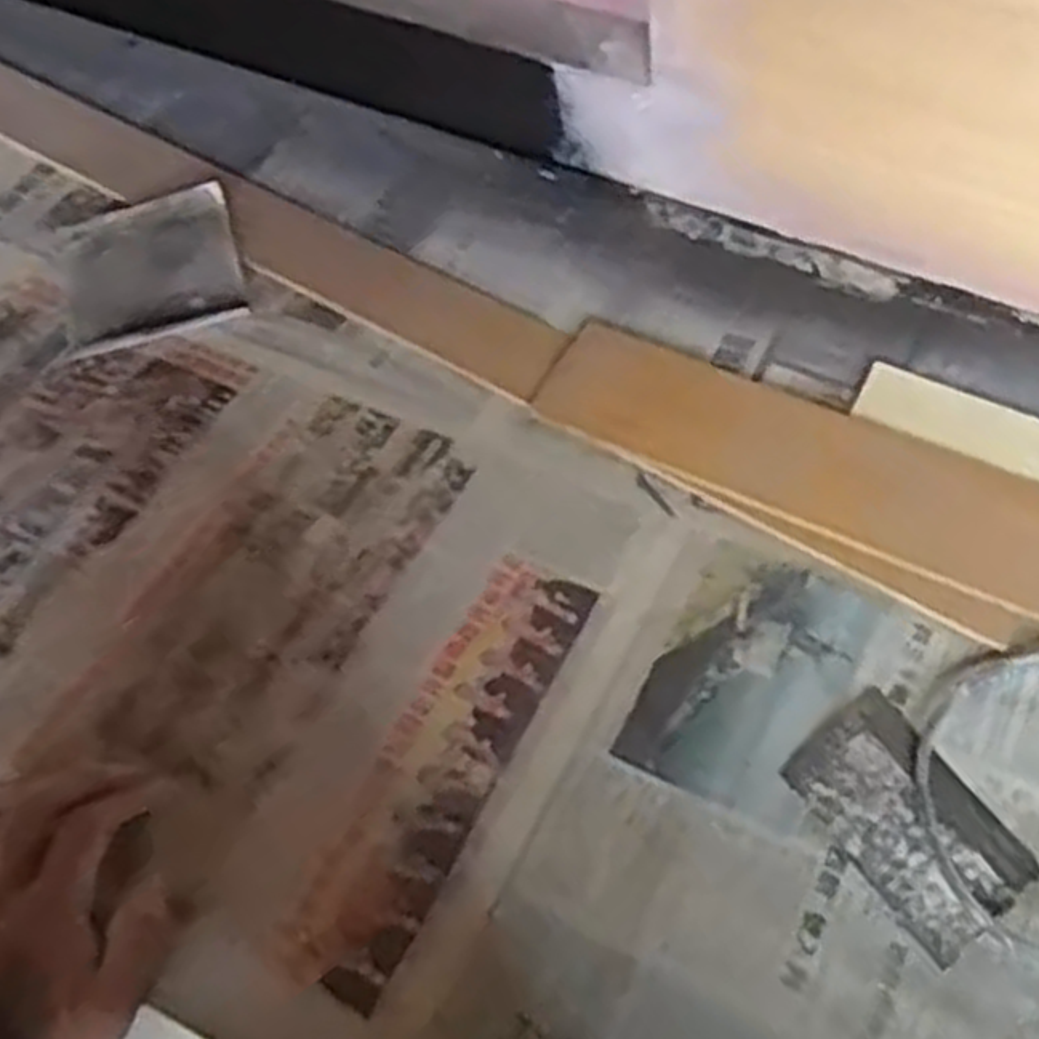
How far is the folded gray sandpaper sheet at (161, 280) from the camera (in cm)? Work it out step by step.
Edges: (64, 308), (240, 254)
Actual span ≈ 12.8 cm
Span in pixels = √((240 − 64)² + (308 − 254)²) = 184 px
Focal length ≈ 1210 px
Distance from the camera = focal length × actual span / span in pixels = 1210 × 12.8 / 184 = 84.2 cm
